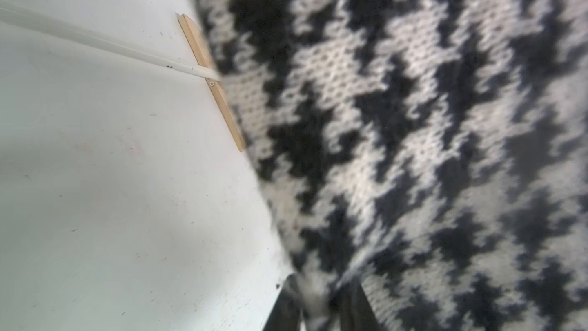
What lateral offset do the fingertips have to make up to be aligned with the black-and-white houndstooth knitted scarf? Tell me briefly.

From here, 38 millimetres to the right.

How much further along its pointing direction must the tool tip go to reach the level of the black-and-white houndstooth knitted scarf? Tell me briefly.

Estimated 12 millimetres.

